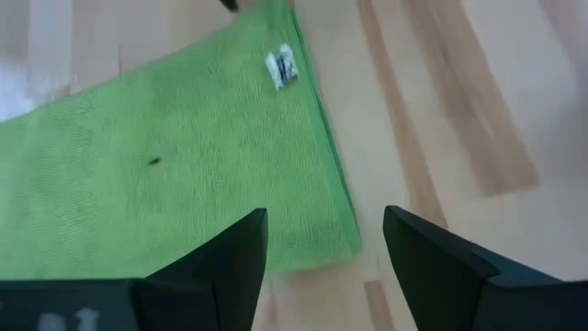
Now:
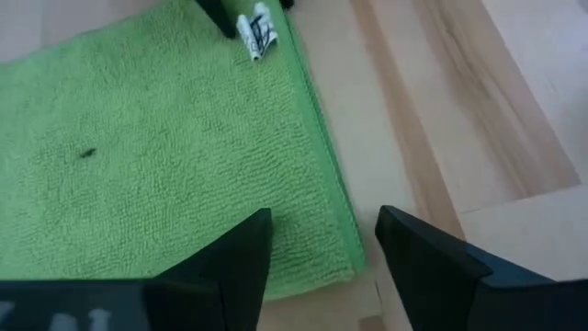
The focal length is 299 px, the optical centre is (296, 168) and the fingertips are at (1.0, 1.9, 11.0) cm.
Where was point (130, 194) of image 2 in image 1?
[188, 193]
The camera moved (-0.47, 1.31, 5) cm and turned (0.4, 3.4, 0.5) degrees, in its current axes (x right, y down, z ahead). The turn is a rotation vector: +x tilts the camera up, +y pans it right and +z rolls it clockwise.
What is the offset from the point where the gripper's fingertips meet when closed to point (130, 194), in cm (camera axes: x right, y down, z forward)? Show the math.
In image 1: (188, 193)
Lens distortion: small
Without the rotation = (188, 193) rotated by (-0.4, -3.4, -0.5) degrees = (168, 197)
Parallax in x = 168 - 130 = 38 px
Pixels from centre = 168 - 296 = -128 px
Depth = (focal length × move right - pixels from centre × move ahead) / parallax = (299 × (-0.47) - (-128) × 5) / 38 = (-140.53 - (-640)) / 38 = 499.47 / 38 = 13.1 cm
Right of the camera = (x - centre x) × depth / focal length = (130 - 296) × 13.1 / 299 = -7.3 cm
Down from the camera = (y - centre y) × depth / focal length = (194 - 168) × 13.1 / 299 = 1.1 cm
Offset = (right, down, depth) - fingertips = (-7.3, 1.1, 13.1) - (1.0, 1.9, 11.0) = (-8.3, -0.8, 2.1) cm
Would closing now pinch that exact spot? no
